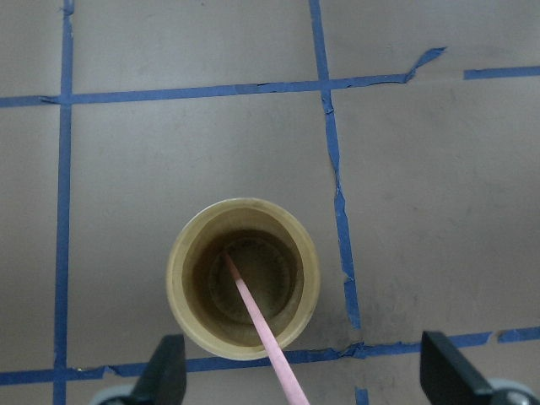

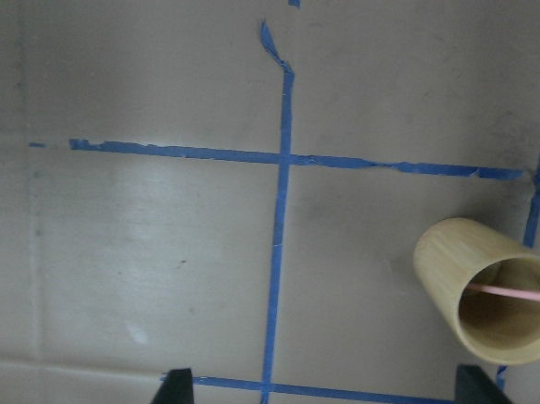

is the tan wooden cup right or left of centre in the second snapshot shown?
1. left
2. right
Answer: 2
